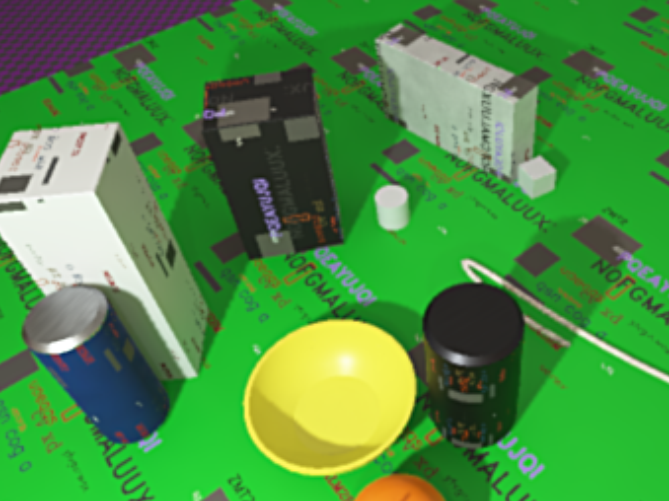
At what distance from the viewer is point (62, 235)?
18.17 inches

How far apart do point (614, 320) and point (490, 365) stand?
7.76 inches

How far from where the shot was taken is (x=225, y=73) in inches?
34.62

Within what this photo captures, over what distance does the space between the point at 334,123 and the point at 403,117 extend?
8.3cm

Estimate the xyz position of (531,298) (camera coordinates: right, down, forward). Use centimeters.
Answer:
(17.0, 4.2, 57.8)

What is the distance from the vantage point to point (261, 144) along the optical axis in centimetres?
56.3

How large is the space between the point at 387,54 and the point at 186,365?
0.363 metres

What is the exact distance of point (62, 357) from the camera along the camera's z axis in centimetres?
46.5

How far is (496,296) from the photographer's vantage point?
0.443 metres

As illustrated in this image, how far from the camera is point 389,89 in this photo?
2.423ft

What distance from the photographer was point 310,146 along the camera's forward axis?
568 mm

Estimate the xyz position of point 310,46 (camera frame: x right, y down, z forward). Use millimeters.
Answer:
(-29, -265, 898)

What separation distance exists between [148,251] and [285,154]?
135mm

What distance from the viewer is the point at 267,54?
898 millimetres
